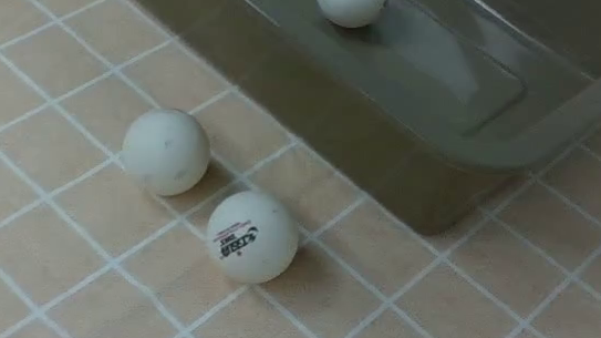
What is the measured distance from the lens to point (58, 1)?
0.560m

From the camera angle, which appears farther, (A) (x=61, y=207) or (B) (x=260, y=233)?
(A) (x=61, y=207)

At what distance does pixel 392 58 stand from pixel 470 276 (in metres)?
0.145

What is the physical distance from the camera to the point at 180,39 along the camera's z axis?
552 millimetres

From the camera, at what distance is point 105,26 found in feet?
1.813

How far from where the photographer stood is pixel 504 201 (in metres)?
0.507

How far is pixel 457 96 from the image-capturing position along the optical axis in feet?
1.784

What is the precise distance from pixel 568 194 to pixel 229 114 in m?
0.179

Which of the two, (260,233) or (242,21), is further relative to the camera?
(242,21)

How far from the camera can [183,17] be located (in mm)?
528

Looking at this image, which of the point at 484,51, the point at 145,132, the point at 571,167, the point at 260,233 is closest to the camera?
the point at 260,233

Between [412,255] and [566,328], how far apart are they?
7.7 cm

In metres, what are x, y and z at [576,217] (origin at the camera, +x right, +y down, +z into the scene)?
(0.138, 0.025, 0.507)

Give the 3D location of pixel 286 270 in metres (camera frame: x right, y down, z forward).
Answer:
(-0.007, 0.047, 0.457)

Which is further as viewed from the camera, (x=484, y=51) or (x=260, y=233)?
(x=484, y=51)

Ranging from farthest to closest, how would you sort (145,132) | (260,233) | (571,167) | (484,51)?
(484,51), (571,167), (145,132), (260,233)

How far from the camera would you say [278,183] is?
1.613 feet

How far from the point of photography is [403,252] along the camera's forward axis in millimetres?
475

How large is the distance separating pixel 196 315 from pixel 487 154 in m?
0.143

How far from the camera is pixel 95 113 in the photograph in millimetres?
506

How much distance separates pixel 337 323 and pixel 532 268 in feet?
0.340

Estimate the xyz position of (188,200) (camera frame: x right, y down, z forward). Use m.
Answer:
(-0.053, 0.015, 0.477)
